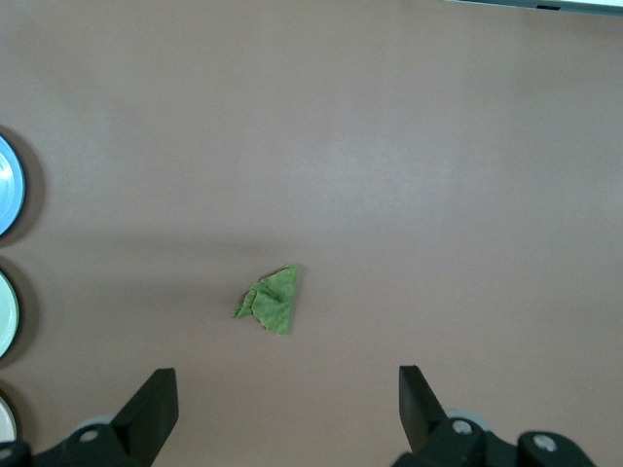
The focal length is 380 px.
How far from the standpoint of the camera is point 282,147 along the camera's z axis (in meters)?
0.588

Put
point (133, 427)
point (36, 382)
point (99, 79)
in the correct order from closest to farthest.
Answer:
point (133, 427) < point (99, 79) < point (36, 382)

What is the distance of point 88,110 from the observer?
0.575 m

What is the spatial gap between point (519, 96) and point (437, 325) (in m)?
0.389

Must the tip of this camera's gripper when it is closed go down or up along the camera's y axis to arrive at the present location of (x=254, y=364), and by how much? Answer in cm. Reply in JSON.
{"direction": "down", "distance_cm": 15.4}

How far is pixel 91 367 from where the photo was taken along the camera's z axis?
0.613 m

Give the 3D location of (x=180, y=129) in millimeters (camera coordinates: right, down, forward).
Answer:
(-207, -163, 582)

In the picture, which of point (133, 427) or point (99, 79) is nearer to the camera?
point (133, 427)

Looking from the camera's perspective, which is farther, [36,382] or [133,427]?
[36,382]

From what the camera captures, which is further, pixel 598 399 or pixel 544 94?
pixel 598 399

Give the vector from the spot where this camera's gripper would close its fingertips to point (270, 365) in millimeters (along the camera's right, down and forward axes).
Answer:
(-61, 156, 458)

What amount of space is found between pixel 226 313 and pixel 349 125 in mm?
359

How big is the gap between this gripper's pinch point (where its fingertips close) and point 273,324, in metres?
0.453

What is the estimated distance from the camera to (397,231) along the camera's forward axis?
0.606 metres

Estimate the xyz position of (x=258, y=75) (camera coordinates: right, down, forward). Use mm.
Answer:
(-85, -246, 577)

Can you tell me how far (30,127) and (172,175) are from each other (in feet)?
0.748

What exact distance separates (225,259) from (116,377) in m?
0.269

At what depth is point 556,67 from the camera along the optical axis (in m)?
0.588

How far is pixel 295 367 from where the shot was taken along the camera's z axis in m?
0.624

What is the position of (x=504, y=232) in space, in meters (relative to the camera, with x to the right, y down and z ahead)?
(0.311, -0.005, 0.610)

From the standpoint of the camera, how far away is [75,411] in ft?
2.030

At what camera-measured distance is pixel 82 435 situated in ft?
0.334

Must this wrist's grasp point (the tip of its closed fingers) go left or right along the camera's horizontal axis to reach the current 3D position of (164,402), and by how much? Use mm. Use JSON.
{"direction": "left", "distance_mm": 44}

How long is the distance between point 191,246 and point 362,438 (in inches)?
17.04

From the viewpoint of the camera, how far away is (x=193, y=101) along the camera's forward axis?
57.8 cm

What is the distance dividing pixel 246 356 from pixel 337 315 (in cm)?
16.4

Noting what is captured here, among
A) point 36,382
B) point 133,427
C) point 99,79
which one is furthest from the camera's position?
point 36,382
